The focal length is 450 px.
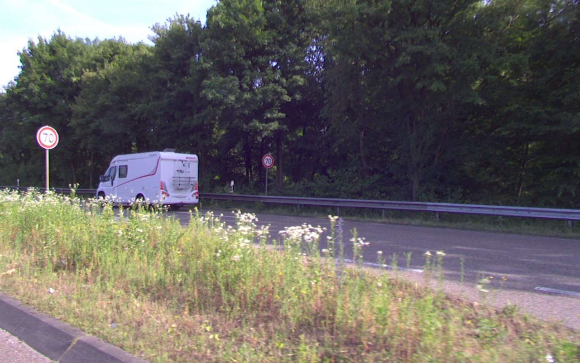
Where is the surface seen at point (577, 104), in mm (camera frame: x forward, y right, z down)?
(16294, 10188, -2675)

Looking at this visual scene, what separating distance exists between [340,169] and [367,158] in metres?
2.53

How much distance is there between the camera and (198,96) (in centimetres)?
2530

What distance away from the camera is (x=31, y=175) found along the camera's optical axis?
45188 millimetres

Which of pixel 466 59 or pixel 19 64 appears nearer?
pixel 466 59

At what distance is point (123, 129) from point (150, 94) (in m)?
4.13

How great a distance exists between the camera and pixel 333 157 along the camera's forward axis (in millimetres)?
26097

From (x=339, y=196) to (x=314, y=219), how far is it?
154 inches

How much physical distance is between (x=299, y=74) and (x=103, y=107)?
15705 mm

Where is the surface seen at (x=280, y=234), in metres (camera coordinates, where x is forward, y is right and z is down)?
(12.01, -0.25, 1.34)

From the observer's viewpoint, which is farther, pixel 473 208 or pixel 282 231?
pixel 473 208

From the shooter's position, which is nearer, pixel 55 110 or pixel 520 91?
pixel 520 91

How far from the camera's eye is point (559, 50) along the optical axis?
16.3m

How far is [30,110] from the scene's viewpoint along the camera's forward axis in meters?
38.5

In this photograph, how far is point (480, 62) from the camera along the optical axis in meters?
15.7

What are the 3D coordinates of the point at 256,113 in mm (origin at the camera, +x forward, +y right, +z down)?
(27134, -2078, -4032)

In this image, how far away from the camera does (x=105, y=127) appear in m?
31.1

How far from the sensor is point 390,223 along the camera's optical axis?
51.9 ft

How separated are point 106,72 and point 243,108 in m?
14.9

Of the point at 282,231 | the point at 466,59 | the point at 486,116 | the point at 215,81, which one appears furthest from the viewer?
the point at 486,116

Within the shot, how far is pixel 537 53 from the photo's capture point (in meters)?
17.8

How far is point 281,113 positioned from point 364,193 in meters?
7.76

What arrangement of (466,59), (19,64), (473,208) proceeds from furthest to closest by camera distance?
1. (19,64)
2. (466,59)
3. (473,208)
